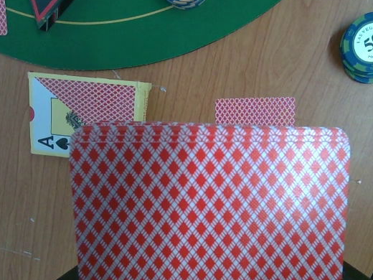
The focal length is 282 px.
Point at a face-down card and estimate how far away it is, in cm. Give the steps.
Location: (255, 111)
Edges: (215, 111), (295, 111)
Apparent span = 295 - 215 = 80 px
Physical span ≈ 6.3 cm
Depth = focal length * physical span / apparent span = 282 * 6.3 / 80 = 22.2 cm
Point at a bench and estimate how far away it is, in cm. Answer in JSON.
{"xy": [306, 68], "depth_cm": 21.3}
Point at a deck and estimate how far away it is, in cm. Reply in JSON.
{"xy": [209, 233], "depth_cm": 6.3}
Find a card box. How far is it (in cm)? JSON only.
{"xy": [83, 111], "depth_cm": 21.6}
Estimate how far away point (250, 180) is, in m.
0.06
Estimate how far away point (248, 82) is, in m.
0.22
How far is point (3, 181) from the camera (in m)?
0.26
